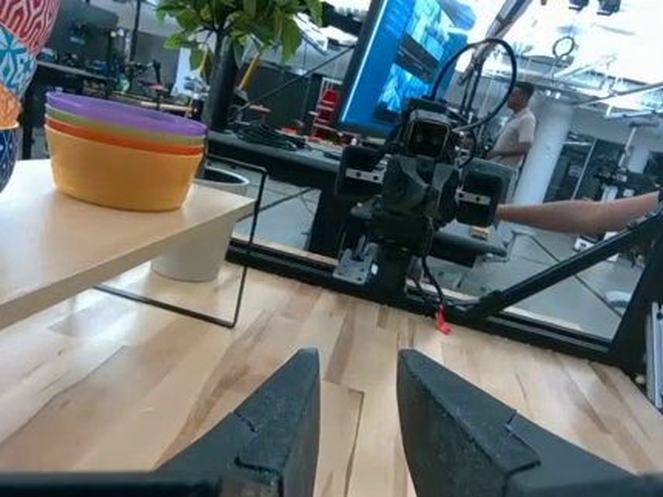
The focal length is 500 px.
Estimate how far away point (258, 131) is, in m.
1.251
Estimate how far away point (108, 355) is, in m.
0.452
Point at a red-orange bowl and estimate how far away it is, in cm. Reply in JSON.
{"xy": [96, 136], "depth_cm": 33.7}
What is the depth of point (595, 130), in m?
3.869
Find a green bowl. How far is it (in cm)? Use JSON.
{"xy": [164, 138], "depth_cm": 35.6}
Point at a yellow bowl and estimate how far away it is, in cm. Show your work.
Location: (122, 178)
Edges: (52, 163), (188, 187)
Size in the image = sqrt((188 - 52)^2 + (187 - 163)^2) = 138 px
Real size: about 9.8 cm
Depth = focal length * real size / size in the image = 500 * 9.8 / 138 = 35.5 cm
